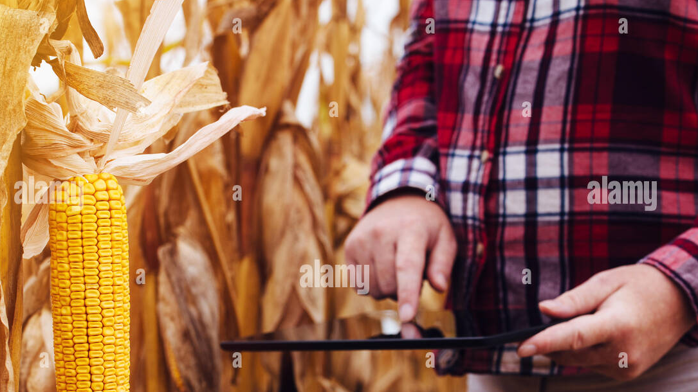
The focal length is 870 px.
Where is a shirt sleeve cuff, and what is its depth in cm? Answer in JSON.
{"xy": [403, 179], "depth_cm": 81.7}
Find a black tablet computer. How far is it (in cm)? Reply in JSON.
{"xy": [384, 335], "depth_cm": 62.5}
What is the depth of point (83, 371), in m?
0.488
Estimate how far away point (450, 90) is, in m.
0.814
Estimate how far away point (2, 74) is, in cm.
48.1
